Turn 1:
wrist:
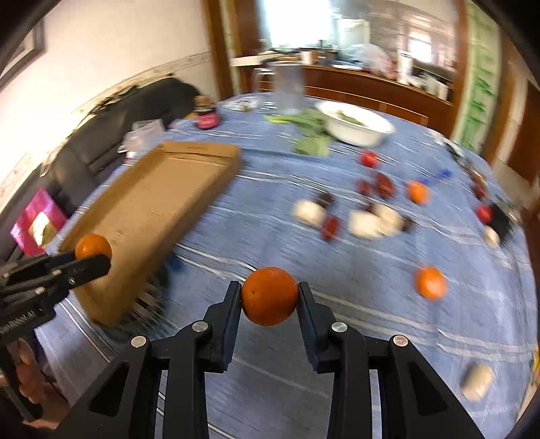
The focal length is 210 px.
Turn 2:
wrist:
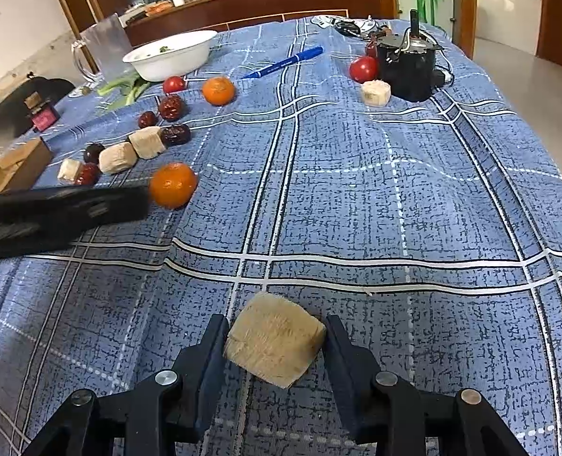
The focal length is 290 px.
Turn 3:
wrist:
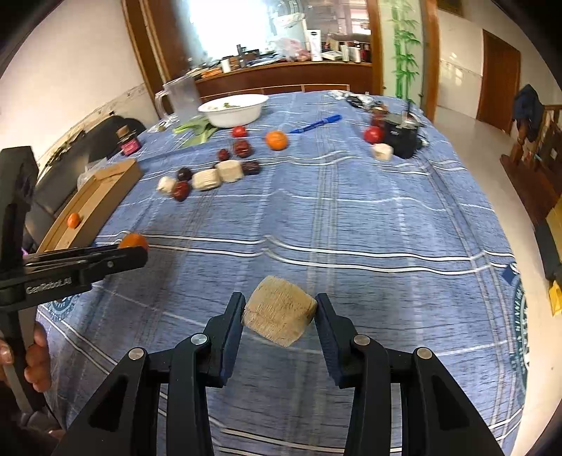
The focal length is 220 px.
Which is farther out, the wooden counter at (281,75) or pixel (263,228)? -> The wooden counter at (281,75)
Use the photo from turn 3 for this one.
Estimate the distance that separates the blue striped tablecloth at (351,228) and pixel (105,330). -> Approximately 279 mm
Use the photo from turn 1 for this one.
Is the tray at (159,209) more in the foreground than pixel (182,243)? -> No
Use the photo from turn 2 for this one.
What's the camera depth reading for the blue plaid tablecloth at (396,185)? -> Approximately 165 mm
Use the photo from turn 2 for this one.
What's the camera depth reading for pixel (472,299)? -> Approximately 113 mm
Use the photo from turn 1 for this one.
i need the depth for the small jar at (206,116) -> Approximately 427 mm
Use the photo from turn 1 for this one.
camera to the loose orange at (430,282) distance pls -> Approximately 152 mm
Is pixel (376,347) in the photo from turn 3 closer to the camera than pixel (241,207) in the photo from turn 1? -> Yes
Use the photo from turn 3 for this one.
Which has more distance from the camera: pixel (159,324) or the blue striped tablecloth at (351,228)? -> The blue striped tablecloth at (351,228)
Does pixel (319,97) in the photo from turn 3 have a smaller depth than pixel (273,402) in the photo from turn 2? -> No
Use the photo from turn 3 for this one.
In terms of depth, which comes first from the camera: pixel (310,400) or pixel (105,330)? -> Pixel (310,400)
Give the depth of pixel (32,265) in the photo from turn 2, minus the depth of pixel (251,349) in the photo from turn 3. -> 52 mm
